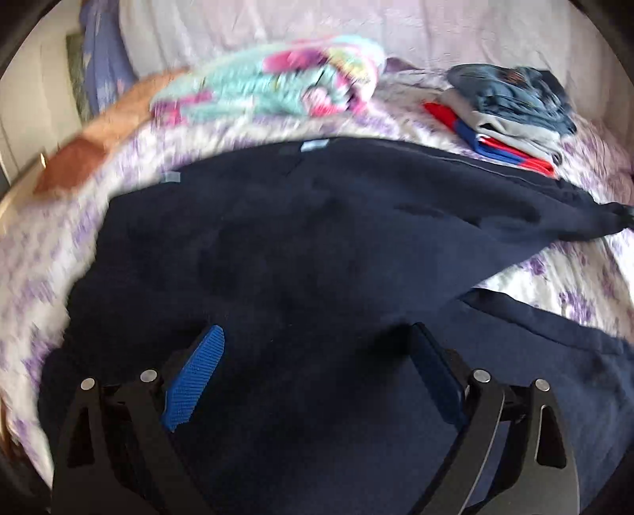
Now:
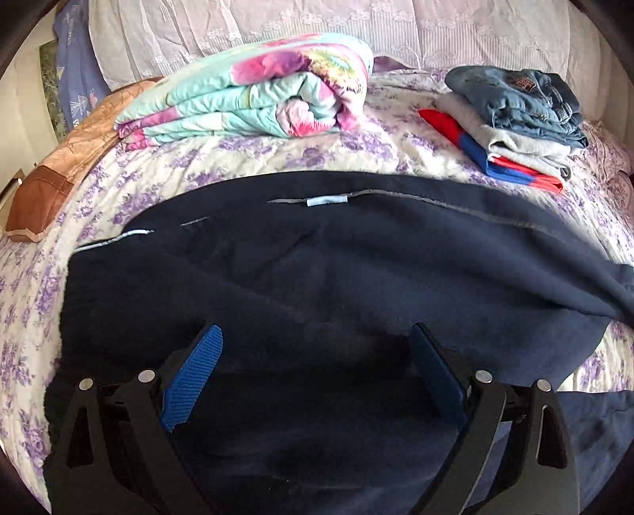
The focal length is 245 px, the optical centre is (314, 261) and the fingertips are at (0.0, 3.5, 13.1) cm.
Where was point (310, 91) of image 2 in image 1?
[327, 80]
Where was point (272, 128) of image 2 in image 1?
[296, 109]
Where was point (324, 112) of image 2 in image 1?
[339, 98]
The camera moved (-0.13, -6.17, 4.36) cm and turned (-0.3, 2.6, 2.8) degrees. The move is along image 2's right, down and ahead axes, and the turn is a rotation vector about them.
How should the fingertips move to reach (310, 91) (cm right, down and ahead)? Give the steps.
In image 1: (327, 80)
Lens distortion: too large to triangulate
Estimated depth ≈ 23.5 cm
Right of the camera ≈ -0.6 cm
Down from the camera ≈ -19.7 cm
From the fingertips = (right, down, depth) - fingertips = (-0.6, -19.7, 23.5) - (0.0, 3.5, 13.1) = (-0.6, -23.2, 10.4) cm
Would closing now pinch that exact spot? no
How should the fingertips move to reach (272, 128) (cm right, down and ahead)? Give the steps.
In image 1: (296, 109)
Lens distortion: too large to triangulate
Estimated depth ≈ 26.3 cm
Right of the camera ≈ -5.1 cm
Down from the camera ≈ -16.1 cm
From the fingertips = (right, down, depth) - fingertips = (-5.1, -16.1, 26.3) - (0.0, 3.5, 13.1) = (-5.1, -19.6, 13.2) cm
Would closing now pinch that exact spot? no
